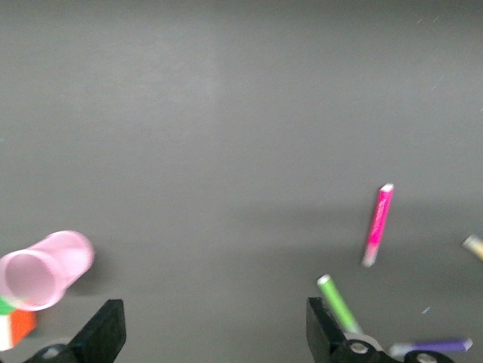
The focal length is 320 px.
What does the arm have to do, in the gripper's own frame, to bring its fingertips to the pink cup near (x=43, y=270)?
29.5cm left, 7.8cm down, 32.4cm forward
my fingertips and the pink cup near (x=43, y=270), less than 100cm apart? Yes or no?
yes
